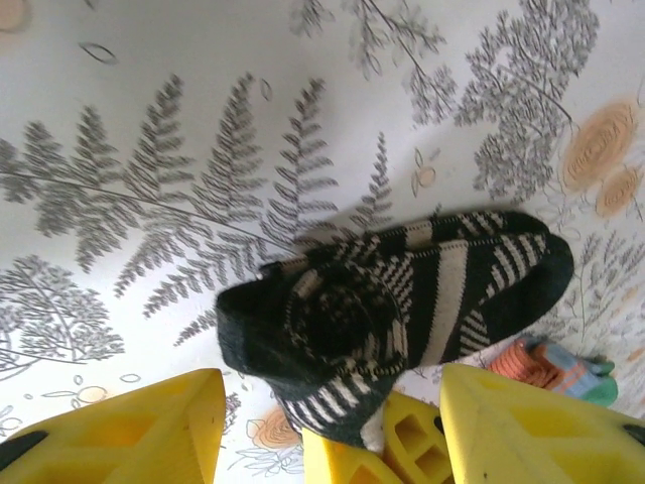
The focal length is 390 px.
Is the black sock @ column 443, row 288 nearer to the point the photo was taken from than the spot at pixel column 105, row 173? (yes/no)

no

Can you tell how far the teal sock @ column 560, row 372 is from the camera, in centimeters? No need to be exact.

about 23 centimeters

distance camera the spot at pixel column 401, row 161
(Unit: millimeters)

about 136 millimeters

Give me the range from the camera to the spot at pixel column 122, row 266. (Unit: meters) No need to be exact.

about 0.12 meters

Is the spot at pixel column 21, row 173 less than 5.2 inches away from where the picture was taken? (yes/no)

yes

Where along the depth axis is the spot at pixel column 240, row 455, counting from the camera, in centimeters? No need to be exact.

about 20 centimeters

